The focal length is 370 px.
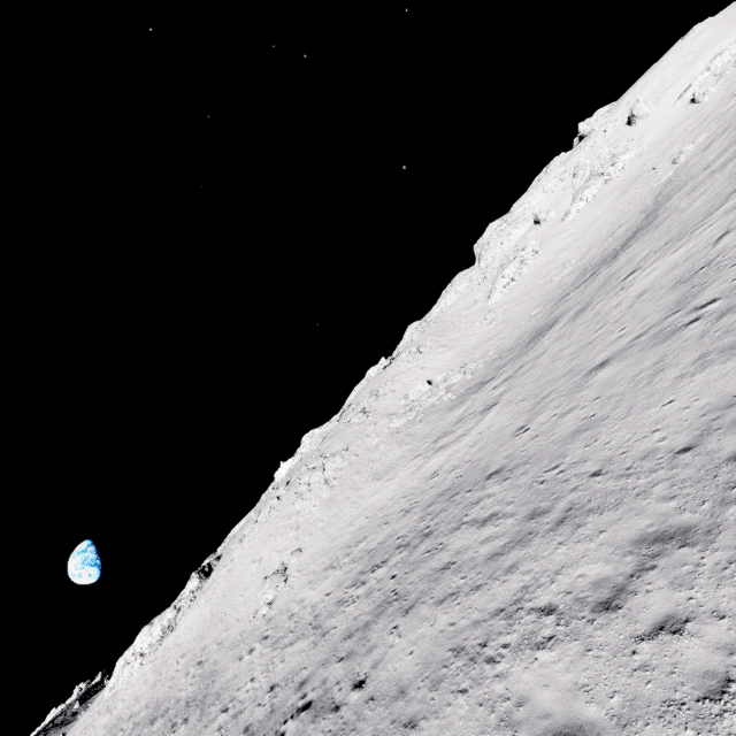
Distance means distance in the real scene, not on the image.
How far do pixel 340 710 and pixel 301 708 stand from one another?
2855 millimetres

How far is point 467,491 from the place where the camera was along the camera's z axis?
16.0 metres

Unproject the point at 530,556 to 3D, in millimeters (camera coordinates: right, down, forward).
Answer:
(4336, 5010, 9805)

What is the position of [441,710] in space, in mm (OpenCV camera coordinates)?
(1581, 7408, 7969)

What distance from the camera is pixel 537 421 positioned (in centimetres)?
1625

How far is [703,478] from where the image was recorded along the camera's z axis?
7.92 metres

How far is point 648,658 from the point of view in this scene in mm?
5926

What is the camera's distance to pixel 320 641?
1603 centimetres

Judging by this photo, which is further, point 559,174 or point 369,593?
point 559,174

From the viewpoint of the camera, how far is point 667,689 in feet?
17.8

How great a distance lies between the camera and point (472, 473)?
17.2 m

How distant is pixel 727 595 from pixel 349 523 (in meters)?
23.5

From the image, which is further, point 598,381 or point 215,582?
point 215,582

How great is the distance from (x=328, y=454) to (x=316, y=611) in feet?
72.0

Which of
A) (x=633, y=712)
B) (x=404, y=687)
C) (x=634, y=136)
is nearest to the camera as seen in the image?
(x=633, y=712)

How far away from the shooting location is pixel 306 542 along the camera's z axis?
97.0 ft

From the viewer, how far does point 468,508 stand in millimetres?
14688

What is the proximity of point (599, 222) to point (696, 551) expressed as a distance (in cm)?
4581

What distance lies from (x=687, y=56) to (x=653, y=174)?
29338mm

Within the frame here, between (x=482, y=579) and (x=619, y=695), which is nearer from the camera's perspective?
(x=619, y=695)

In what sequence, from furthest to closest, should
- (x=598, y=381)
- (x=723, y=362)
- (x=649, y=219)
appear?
(x=649, y=219)
(x=598, y=381)
(x=723, y=362)

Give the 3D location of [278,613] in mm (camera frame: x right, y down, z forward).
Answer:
(-5665, 15606, 23391)

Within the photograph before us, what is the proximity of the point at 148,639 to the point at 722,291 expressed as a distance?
171 ft
